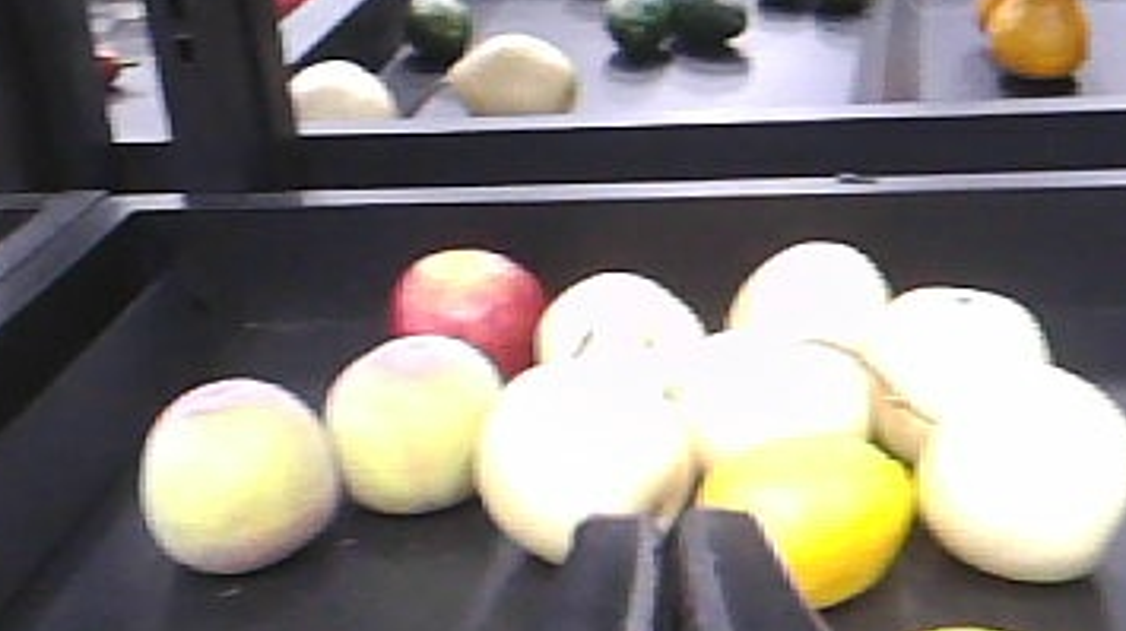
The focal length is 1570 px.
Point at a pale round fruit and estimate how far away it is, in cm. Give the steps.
Position in the image: (1032, 474)
Edges: (981, 568), (1077, 375)
Span in pixels = √((1077 − 981)² + (568 − 375)²) = 216 px
Physical span ≈ 8.1 cm
Distance = focal length × physical span / span in pixels = 1570 × 8.1 / 216 = 58.9 cm
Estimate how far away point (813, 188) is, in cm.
81.7
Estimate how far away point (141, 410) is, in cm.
78.1
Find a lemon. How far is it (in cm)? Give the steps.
Position in the image: (829, 499)
Edges: (761, 444), (890, 566)
Span in pixels = √((890 − 761)² + (566 − 444)²) = 178 px
Physical span ≈ 6.6 cm
Distance = focal length × physical span / span in pixels = 1570 × 6.6 / 178 = 58.2 cm
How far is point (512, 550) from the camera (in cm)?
64.8
